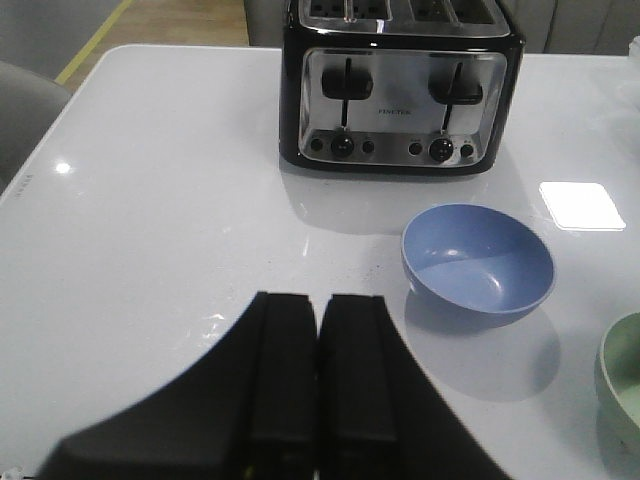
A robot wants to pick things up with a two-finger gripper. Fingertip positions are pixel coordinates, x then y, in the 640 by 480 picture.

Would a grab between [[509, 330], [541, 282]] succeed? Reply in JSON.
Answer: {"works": false, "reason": "too_narrow"}

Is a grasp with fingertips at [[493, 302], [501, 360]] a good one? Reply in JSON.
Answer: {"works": true}

